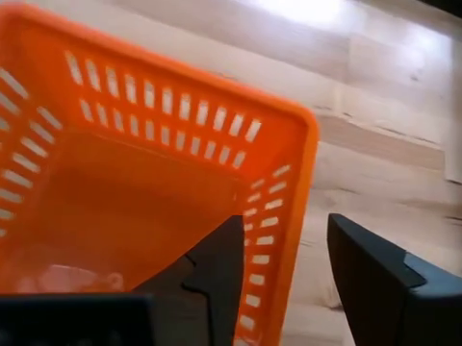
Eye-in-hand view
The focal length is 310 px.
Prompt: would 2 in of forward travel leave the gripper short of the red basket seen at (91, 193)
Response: No

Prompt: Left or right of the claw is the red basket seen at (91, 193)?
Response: Easy: left.

